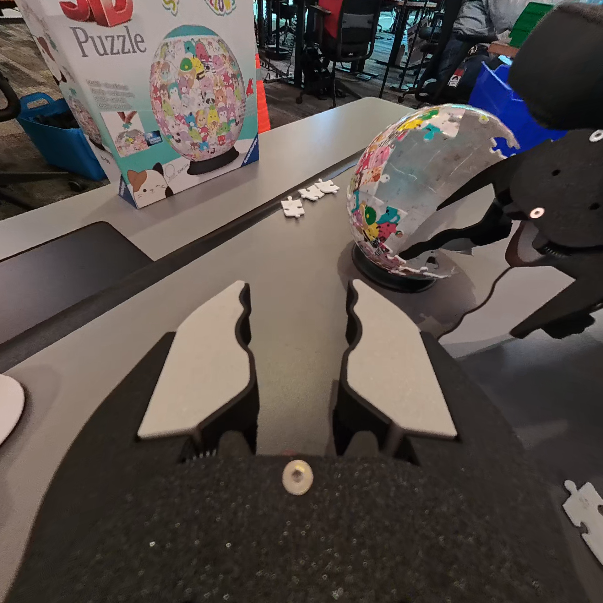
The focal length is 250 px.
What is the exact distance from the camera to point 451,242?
22.1cm

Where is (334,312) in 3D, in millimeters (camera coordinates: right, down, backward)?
(28, 9, -220)

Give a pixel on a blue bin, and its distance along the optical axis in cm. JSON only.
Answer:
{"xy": [55, 140], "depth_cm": 133.9}

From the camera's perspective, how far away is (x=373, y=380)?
7.3cm

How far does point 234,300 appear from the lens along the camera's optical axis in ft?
0.36

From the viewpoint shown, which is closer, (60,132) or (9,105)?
(9,105)

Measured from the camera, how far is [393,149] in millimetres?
169

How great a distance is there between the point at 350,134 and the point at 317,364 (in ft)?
1.52

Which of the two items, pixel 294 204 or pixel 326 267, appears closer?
pixel 326 267

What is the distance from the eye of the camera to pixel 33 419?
0.15 metres

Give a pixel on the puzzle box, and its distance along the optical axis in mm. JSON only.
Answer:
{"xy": [156, 98], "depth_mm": 242}

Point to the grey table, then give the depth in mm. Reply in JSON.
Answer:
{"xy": [293, 261], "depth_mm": 256}

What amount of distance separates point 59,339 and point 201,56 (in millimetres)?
290

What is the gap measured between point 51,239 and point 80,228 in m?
0.03

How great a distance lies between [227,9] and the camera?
0.25 meters

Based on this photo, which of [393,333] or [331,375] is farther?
[331,375]

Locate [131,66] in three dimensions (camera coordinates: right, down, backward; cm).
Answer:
(-14.5, -20.0, -21.5)

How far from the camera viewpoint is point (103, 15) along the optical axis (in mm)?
189

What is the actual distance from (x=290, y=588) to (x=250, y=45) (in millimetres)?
412

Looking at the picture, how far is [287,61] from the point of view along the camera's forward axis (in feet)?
11.89

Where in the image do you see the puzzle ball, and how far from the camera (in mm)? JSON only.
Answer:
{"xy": [411, 195], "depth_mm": 173}

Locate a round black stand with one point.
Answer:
(385, 277)
